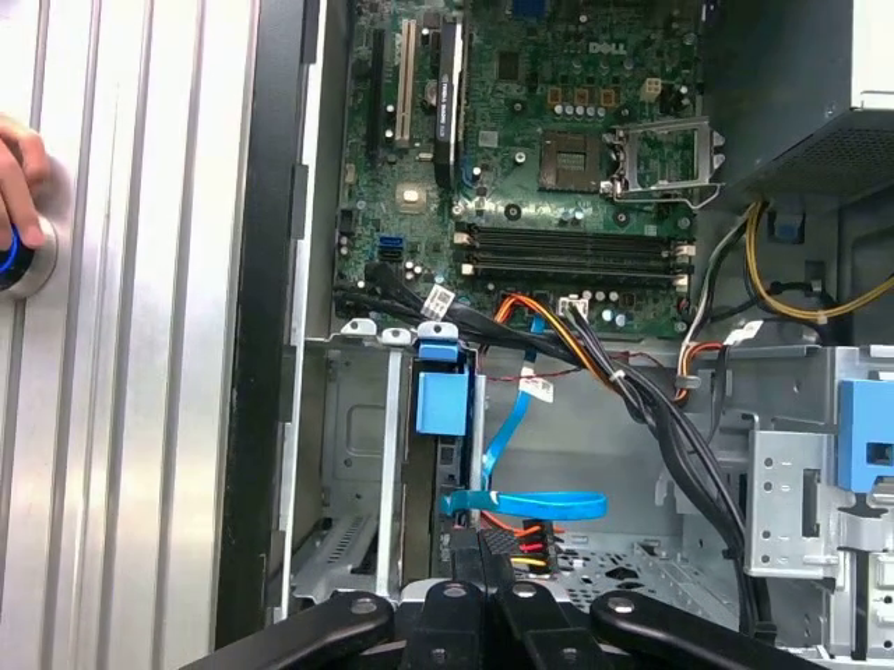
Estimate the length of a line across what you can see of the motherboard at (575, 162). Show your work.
Real size ≈ 24.4 cm
Edge pixels: (345, 144), (710, 173)
Apparent size = √((710 - 345)² + (173 - 144)²) = 366 px
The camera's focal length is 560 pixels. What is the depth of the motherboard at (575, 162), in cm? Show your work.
Depth = focal length · real size / apparent size = 560 · 24.4 / 366 = 37.3 cm
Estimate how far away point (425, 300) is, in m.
0.313
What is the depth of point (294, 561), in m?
0.276
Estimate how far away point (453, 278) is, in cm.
37.9
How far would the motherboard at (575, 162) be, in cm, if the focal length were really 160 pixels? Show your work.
Depth = focal length · real size / apparent size = 160 · 24.4 / 366 = 10.7 cm
